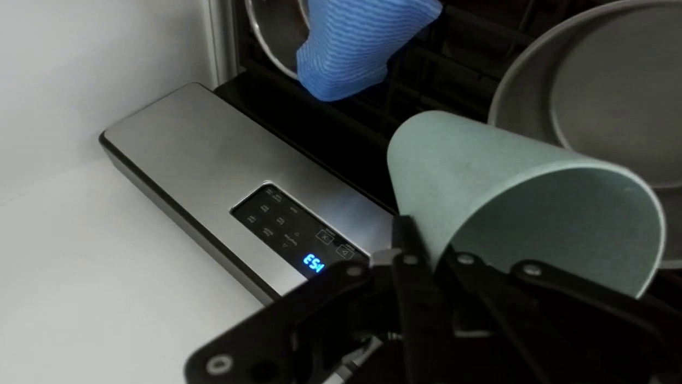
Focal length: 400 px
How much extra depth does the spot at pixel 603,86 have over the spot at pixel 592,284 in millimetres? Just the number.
225
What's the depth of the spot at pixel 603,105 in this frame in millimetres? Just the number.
344
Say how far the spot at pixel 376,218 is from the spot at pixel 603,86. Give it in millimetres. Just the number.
272
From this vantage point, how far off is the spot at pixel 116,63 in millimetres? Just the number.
647
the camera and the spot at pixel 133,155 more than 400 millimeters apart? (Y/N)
Y
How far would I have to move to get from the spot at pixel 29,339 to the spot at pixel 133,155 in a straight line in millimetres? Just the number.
265
